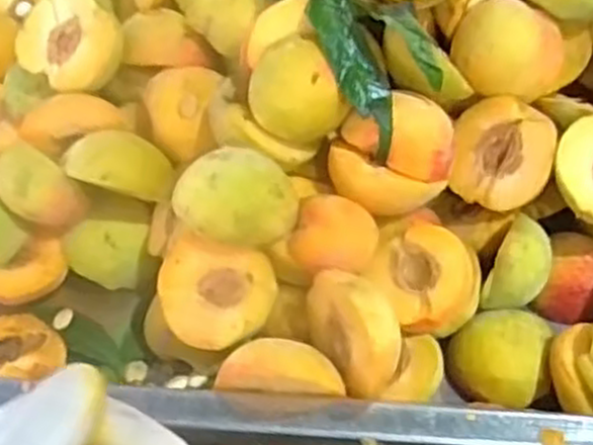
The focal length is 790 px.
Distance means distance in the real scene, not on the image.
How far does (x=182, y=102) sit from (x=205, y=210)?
0.101m

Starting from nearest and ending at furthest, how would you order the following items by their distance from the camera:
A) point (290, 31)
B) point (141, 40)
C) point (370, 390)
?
point (370, 390) < point (290, 31) < point (141, 40)

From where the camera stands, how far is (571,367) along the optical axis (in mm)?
414

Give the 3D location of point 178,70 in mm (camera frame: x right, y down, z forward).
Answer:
(-72, -93, 487)

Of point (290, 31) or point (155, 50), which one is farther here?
point (155, 50)

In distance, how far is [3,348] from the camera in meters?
0.446

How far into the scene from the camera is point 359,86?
1.400 feet

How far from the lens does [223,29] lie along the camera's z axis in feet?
1.584

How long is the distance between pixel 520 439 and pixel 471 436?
23mm

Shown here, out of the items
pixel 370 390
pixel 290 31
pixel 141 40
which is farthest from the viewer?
pixel 141 40

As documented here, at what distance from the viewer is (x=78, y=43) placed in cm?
48.4

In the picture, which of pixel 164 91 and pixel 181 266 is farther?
pixel 164 91

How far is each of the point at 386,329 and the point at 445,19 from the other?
21.3 centimetres

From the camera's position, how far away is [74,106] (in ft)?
1.569

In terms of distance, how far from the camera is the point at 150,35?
49.7 centimetres

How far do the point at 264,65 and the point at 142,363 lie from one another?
0.606 ft

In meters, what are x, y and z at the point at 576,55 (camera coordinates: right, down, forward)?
(0.177, -0.106, 0.496)

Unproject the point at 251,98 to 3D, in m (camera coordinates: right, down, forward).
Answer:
(-0.025, -0.068, 0.439)

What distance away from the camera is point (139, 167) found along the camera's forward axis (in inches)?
17.96

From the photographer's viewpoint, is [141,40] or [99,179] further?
[141,40]

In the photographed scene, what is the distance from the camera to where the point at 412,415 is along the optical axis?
383mm

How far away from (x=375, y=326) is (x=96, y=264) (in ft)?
0.627

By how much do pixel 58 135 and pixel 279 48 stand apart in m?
0.150
